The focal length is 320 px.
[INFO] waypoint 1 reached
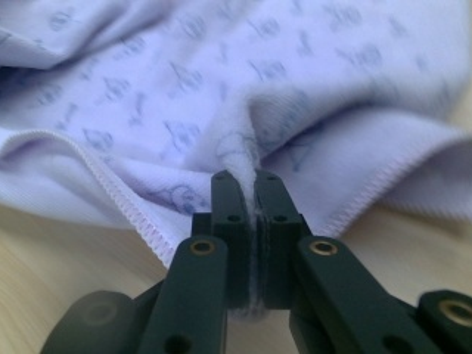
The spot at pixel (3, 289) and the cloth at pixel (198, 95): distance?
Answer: 15.6 cm
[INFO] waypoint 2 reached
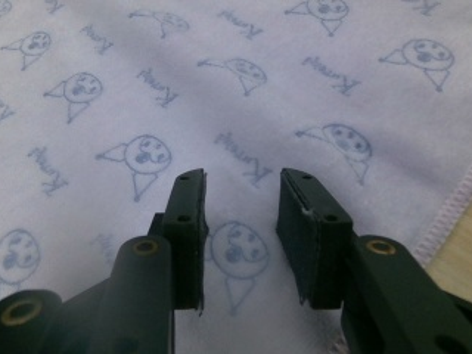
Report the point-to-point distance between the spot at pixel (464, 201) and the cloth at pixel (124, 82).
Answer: 15.3 cm
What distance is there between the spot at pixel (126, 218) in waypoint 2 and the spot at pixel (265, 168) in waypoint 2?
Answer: 5.2 cm
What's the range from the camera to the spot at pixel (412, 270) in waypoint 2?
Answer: 6.3 cm
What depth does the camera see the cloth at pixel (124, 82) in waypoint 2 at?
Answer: 15.8 cm
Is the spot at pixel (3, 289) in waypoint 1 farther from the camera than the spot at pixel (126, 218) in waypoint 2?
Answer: yes
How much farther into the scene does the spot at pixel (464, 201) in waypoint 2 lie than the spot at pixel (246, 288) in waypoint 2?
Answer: 2.5 cm
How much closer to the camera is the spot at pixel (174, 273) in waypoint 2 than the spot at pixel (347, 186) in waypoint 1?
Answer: 7.2 cm
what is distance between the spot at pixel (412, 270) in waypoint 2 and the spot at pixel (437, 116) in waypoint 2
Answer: 9.8 cm
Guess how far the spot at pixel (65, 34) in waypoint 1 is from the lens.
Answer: 21.8 cm
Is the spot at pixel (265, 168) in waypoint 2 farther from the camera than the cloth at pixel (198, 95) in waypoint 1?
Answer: no
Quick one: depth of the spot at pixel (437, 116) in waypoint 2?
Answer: 13.6 cm
